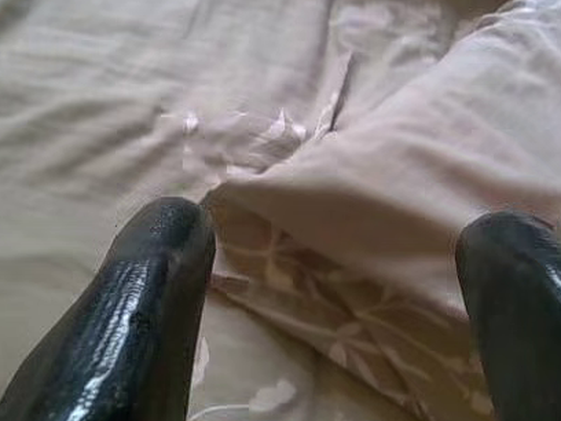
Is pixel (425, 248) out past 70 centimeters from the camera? no
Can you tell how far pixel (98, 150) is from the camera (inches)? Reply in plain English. Pixel (98, 150) appears at a camera distance of 16.9 inches.
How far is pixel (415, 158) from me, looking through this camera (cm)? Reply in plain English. Seen from the camera, pixel (415, 158) lies at a depth of 34.1 centimeters.
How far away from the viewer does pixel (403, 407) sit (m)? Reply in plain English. The depth of pixel (403, 407) is 0.351 meters.
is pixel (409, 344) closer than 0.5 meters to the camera yes
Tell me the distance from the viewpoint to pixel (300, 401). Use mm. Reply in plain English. Pixel (300, 401) lies at roughly 354 millimeters from the camera.
